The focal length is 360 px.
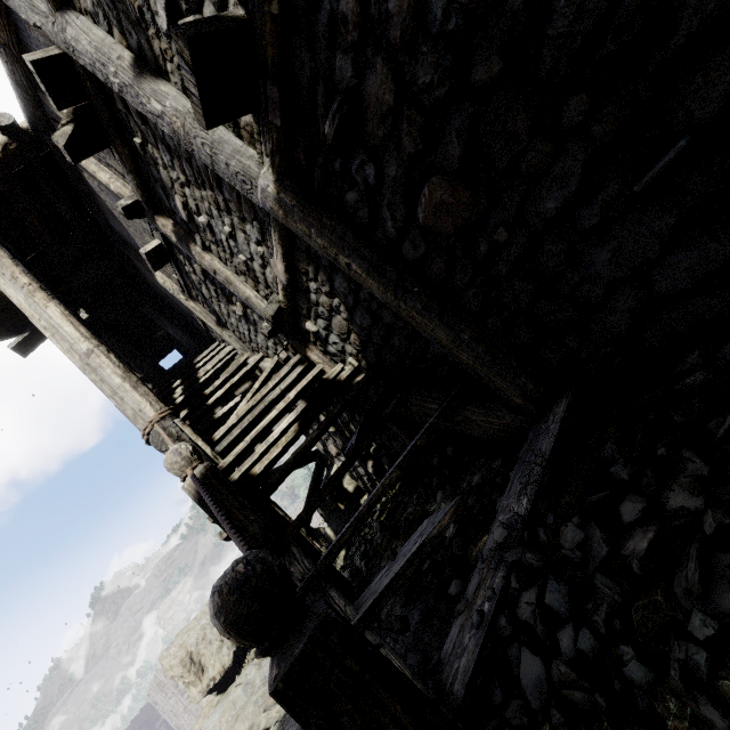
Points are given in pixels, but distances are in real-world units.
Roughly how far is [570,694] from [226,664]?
10.7 meters

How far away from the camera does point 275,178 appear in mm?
2812

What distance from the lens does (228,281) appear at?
5.30 metres

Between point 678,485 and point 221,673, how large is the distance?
1125cm

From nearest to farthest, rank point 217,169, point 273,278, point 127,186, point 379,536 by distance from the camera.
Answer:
point 217,169, point 273,278, point 379,536, point 127,186

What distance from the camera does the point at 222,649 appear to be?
9148mm

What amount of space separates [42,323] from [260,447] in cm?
346

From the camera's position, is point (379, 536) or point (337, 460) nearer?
point (379, 536)

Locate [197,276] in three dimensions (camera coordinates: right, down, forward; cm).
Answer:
(-295, -156, 645)

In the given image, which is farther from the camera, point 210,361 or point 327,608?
point 210,361

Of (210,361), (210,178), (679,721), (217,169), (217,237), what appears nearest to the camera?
(679,721)

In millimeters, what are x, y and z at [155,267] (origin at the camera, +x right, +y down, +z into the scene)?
(-3705, -1726, 6461)

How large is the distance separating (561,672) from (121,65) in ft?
16.4

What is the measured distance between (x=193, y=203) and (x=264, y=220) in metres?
1.65

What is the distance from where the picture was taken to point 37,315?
15.9 ft

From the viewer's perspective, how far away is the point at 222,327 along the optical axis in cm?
767

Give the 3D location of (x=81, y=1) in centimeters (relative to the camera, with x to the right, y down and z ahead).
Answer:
(-245, -315, 316)

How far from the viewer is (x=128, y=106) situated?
3.91 meters

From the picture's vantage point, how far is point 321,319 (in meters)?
4.30

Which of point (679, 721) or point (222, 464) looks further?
point (222, 464)

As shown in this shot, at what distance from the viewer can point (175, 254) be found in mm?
6484

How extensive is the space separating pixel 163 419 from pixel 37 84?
17.1 ft

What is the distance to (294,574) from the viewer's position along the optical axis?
2.70 meters
